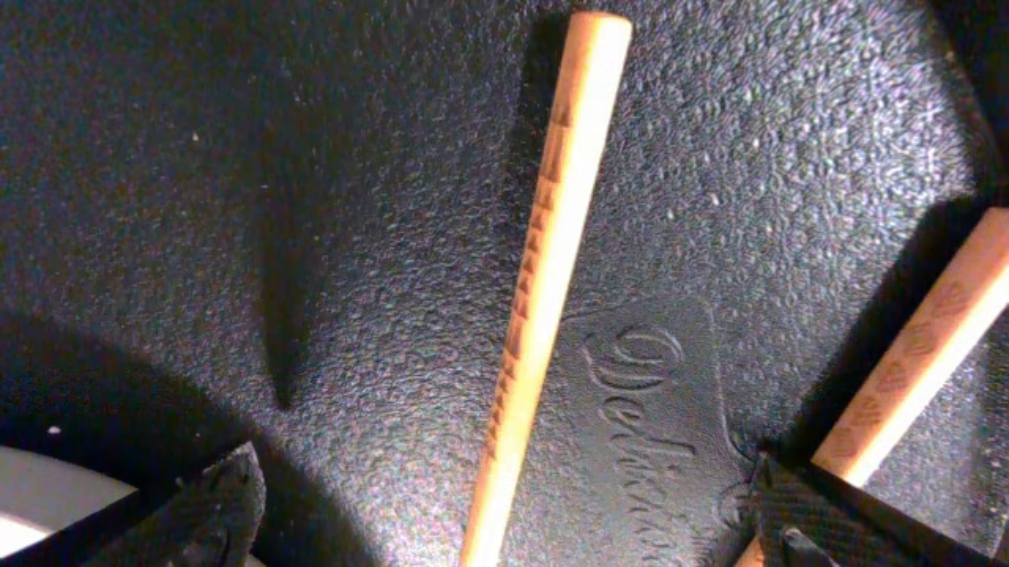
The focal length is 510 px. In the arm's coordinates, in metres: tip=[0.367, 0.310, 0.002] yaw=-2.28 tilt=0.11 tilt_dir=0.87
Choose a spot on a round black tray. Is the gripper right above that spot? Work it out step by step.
Round black tray: pixel (237, 188)
Spot straight below the gripper: (498, 469)
Offset right in the picture ≈ -0.045 m
Offset up in the picture ≈ 0.050 m
Picture right, in the arm's axes = (cos(yaw), sin(yaw)) = (cos(-2.28), sin(-2.28)) = (-0.651, -0.759)
Picture up, in the arm's axes = (-sin(yaw), cos(yaw)) = (0.759, -0.651)
Move = offset right * picture right + offset up * picture up = -0.045 * (-0.651, -0.759) + 0.050 * (0.759, -0.651) = (0.067, 0.002) m
Target = tip + move = (0.367, 0.310) + (0.067, 0.002) = (0.434, 0.312) m
Distance to move = sqrt(0.067^2 + 0.002^2) = 0.067 m
Lined up (within 0.02 m)? 0.067 >= 0.02, so no
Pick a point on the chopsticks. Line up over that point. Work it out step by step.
Chopsticks: pixel (543, 270)
Spot straight below the gripper: (498, 469)
Offset right in the picture ≈ 0.006 m
Offset up in the picture ≈ 0.041 m
Picture right, in the arm's axes = (cos(yaw), sin(yaw)) = (cos(-2.28), sin(-2.28)) = (-0.651, -0.759)
Picture up, in the arm's axes = (-sin(yaw), cos(yaw)) = (0.759, -0.651)
Move = offset right * picture right + offset up * picture up = 0.006 * (-0.651, -0.759) + 0.041 * (0.759, -0.651) = (0.027, -0.031) m
Target = tip + move = (0.367, 0.310) + (0.027, -0.031) = (0.394, 0.279) m
Distance to move = sqrt(0.027^2 + (-0.031)^2) = 0.041 m
Lined up already (within 0.02 m)? 0.041 >= 0.02, so no
